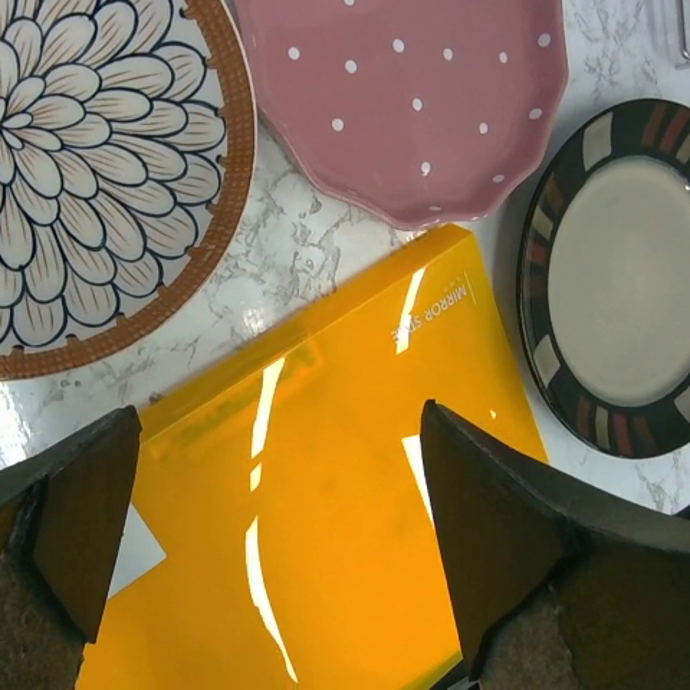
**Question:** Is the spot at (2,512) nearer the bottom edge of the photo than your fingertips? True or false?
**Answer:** true

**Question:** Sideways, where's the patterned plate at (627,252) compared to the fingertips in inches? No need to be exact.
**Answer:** right: 9

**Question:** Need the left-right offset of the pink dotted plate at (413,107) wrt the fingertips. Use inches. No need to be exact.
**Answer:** right: 3

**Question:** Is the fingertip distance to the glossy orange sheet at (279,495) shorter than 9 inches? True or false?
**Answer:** true

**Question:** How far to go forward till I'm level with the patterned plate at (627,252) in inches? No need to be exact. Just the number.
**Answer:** 8

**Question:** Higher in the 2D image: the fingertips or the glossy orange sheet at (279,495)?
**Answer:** the fingertips

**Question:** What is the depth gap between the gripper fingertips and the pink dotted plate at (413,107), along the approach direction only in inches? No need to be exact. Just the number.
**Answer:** 8

